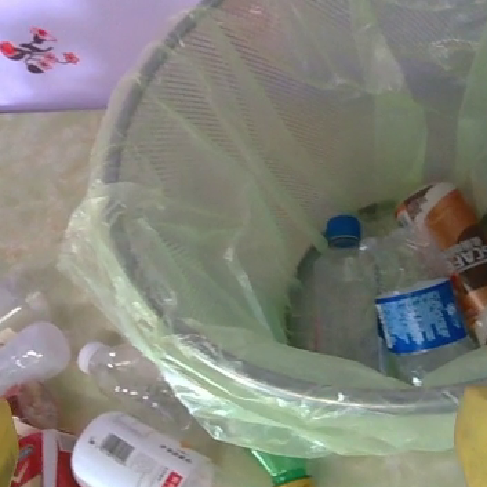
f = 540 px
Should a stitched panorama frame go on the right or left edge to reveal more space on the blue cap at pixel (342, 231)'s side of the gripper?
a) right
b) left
a)
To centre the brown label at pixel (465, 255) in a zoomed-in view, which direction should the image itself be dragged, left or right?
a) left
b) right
a)
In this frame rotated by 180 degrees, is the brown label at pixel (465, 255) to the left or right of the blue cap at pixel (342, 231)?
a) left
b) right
a)
